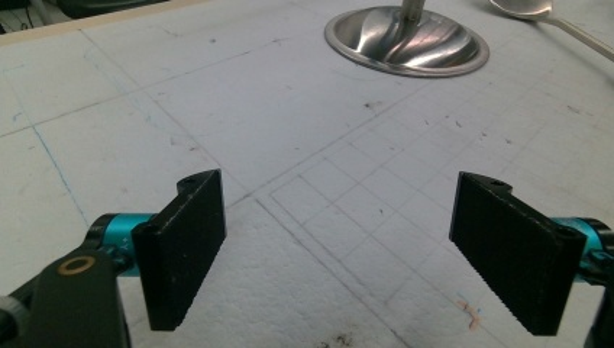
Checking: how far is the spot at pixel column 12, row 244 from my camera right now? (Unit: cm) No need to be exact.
approx. 13 centimetres
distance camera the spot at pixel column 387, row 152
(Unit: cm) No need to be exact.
approx. 18 centimetres
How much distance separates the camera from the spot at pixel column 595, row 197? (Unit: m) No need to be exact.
approx. 0.16 metres
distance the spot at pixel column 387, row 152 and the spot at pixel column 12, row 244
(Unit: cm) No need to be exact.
approx. 18 centimetres
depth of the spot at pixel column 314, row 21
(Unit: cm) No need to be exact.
approx. 32 centimetres
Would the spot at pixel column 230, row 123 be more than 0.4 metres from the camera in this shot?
no
